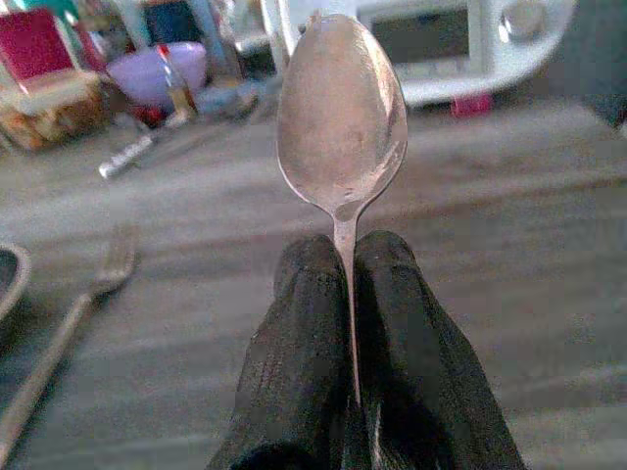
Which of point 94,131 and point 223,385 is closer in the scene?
point 223,385

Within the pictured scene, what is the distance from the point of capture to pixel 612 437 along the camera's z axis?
0.418ft

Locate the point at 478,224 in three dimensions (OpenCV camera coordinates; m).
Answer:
(0.096, -0.003, 0.227)

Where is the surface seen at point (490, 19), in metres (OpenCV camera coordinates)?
(0.151, -0.178, 0.333)

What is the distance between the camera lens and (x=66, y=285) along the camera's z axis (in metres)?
0.25

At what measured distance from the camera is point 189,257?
252 millimetres

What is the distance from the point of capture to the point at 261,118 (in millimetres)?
440

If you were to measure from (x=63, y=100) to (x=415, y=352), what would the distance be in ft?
1.77

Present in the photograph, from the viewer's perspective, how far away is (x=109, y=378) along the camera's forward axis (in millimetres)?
186

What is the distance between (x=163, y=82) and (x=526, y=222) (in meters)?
0.45

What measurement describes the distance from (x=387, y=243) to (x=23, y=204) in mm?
403

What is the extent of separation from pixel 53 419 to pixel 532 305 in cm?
21.6

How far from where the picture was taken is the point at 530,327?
0.17m

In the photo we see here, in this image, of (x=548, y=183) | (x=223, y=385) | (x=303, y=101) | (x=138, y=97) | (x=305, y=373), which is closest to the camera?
(x=305, y=373)

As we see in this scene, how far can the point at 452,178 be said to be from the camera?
273 mm

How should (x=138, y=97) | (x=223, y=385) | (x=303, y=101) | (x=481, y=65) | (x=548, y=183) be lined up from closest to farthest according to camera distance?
(x=303, y=101) → (x=223, y=385) → (x=548, y=183) → (x=481, y=65) → (x=138, y=97)

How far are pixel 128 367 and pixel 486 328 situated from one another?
165 millimetres

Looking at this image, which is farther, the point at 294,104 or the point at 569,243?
the point at 569,243

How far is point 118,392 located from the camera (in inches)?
7.02

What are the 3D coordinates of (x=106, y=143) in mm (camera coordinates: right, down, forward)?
(-245, -103, 474)

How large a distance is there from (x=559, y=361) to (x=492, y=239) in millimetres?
78

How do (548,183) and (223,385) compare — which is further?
(548,183)

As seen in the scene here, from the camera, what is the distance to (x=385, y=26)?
0.36m
